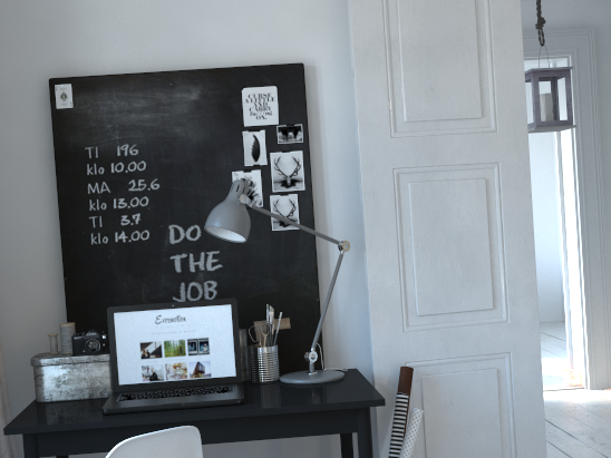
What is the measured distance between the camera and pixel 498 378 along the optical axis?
3.75 m

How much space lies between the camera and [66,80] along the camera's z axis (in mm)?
3651

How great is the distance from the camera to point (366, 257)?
3627 millimetres

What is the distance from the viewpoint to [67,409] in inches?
125

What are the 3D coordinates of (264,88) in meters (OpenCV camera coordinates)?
(-0.15, -0.52, 3.71)

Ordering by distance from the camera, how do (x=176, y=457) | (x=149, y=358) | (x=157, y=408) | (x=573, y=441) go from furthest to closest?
(x=573, y=441) > (x=149, y=358) > (x=157, y=408) > (x=176, y=457)

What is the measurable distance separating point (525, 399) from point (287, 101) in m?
1.44

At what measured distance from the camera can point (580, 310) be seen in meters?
6.99

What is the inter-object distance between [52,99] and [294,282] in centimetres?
113

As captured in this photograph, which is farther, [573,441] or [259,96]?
[573,441]

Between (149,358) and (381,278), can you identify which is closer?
(149,358)

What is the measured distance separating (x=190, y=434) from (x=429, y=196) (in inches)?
60.0

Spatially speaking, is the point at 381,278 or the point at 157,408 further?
the point at 381,278

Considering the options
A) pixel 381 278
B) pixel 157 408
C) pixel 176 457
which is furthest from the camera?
pixel 381 278

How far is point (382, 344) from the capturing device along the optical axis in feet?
11.9

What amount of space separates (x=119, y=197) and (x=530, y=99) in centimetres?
256

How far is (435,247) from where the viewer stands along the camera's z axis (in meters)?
3.69

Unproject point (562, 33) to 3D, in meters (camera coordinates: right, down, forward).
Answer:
(1.76, -1.34, 6.91)

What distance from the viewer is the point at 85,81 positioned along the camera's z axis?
3655 millimetres

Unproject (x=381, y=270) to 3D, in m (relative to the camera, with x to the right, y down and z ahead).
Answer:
(0.28, 0.15, 3.64)

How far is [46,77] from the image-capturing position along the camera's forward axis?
370 centimetres

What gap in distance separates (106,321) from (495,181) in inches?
61.1

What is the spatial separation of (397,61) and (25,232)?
1528 millimetres
